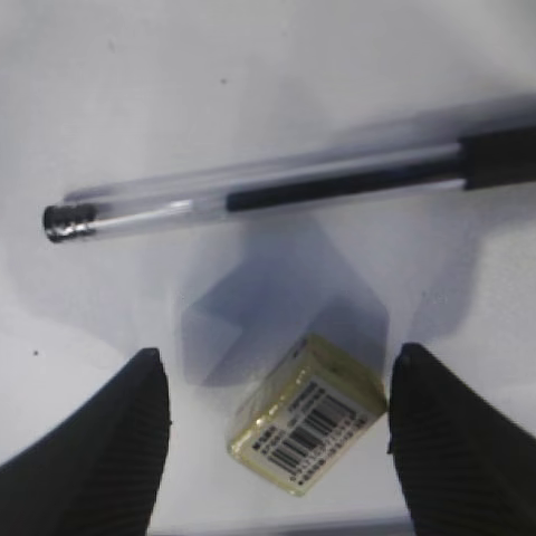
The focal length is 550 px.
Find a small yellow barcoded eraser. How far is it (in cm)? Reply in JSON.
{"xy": [308, 429], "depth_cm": 12.0}
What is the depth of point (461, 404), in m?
0.090
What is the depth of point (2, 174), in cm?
11.4
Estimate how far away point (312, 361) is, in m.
0.116
